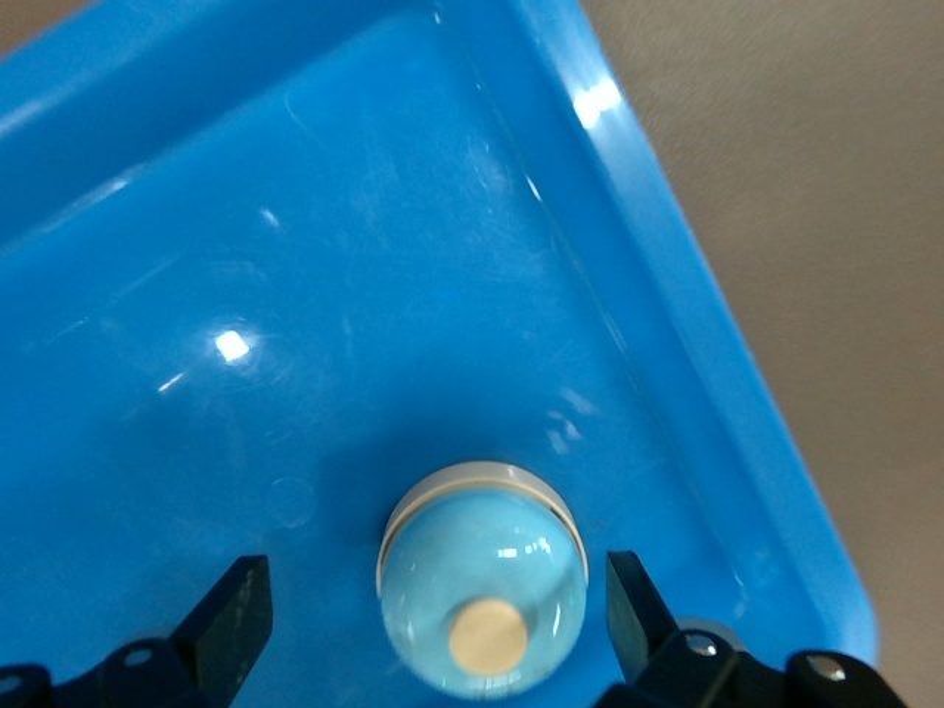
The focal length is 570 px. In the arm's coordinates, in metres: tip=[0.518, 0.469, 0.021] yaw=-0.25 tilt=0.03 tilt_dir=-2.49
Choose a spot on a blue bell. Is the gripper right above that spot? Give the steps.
Blue bell: pixel (483, 571)
Going straight down, the gripper lands at: (437, 564)
Offset right in the image ≈ 0.014 m
Offset up in the image ≈ 0.008 m
Image right, in the arm's axes = (cos(yaw), sin(yaw)) = (cos(-0.25), sin(-0.25)) = (0.969, -0.247)
Image up, in the arm's axes = (-sin(yaw), cos(yaw)) = (0.247, 0.969)
Move = offset right × image right + offset up × image up = 0.014 × (0.969, -0.247) + 0.008 × (0.247, 0.969) = (0.016, 0.004) m
Target = tip + move = (0.518, 0.469) + (0.016, 0.004) = (0.534, 0.473) m
Distance to move = √(0.016² + 0.004²) = 0.016 m
Lined up (within 0.02 m)? 0.016 < 0.02, so yes
